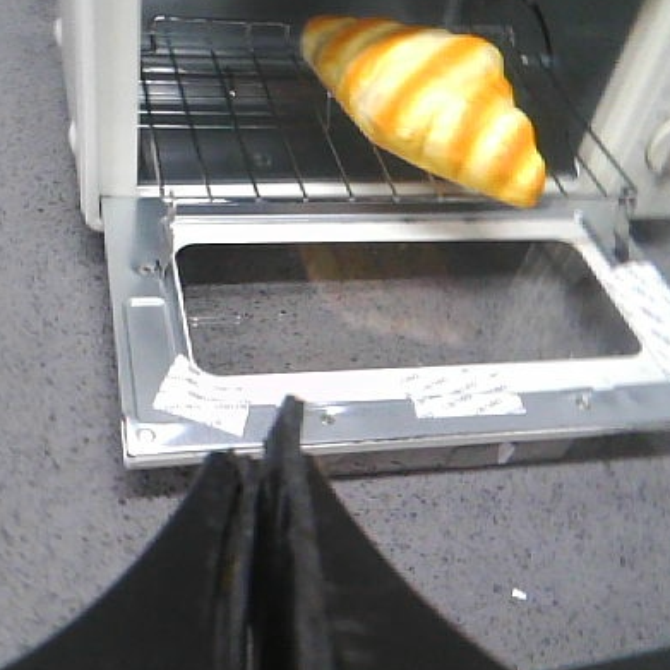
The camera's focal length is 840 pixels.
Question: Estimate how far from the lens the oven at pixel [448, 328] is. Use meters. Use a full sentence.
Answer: In camera coordinates, the oven at pixel [448, 328] has a depth of 0.451 m.

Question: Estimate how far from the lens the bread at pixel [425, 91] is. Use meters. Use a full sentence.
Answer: In camera coordinates, the bread at pixel [425, 91] has a depth of 0.397 m.

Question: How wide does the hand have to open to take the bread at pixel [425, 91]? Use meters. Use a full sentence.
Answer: The true width of the bread at pixel [425, 91] is 0.064 m.

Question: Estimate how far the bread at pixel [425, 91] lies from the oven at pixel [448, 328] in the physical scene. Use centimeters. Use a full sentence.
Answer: The 3D distance between the oven at pixel [448, 328] and the bread at pixel [425, 91] comes to 12.6 cm.

